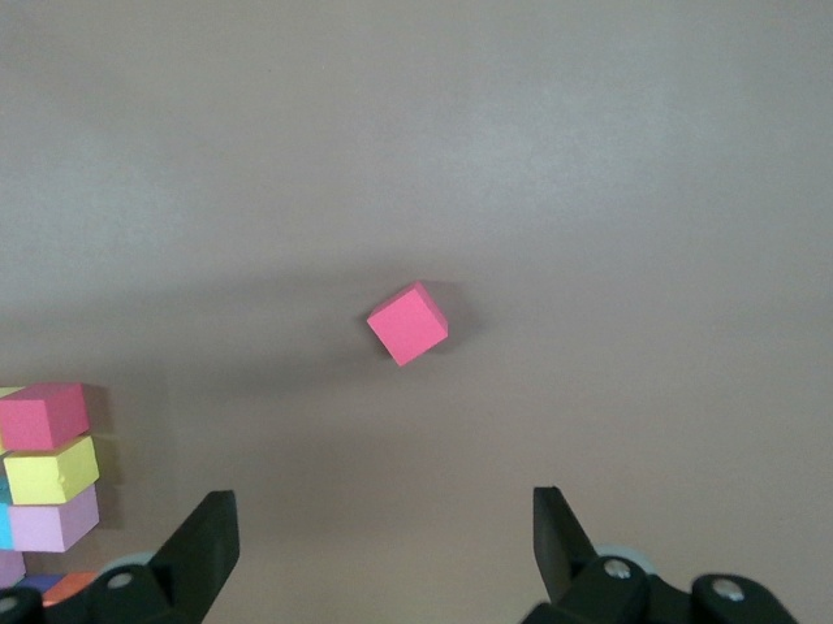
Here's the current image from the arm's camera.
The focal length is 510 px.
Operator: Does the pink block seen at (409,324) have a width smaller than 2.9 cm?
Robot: No
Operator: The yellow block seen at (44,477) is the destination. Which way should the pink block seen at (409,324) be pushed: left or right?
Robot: left
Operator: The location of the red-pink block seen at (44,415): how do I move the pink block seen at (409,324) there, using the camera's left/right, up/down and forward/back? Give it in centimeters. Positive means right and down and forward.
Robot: [-40.8, 10.3, 4.5]
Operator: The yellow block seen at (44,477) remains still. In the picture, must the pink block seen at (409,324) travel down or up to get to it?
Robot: down
